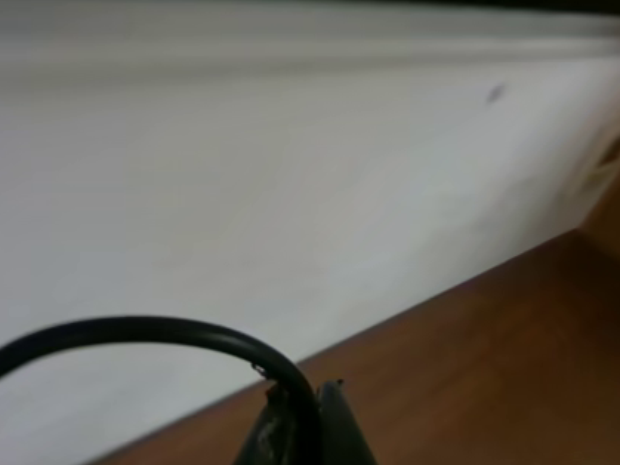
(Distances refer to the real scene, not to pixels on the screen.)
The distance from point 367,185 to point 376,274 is sixteen centimetres.
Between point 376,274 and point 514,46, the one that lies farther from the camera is point 376,274.
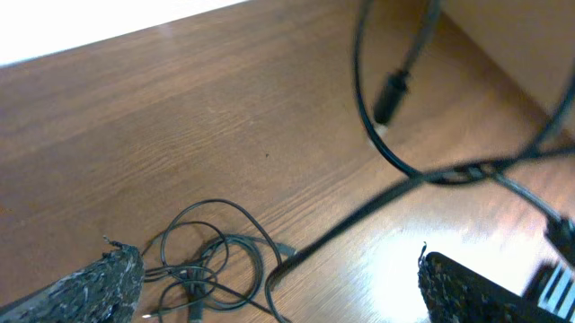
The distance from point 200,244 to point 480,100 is sixty-seven centimetres.
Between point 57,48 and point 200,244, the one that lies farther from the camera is point 57,48.
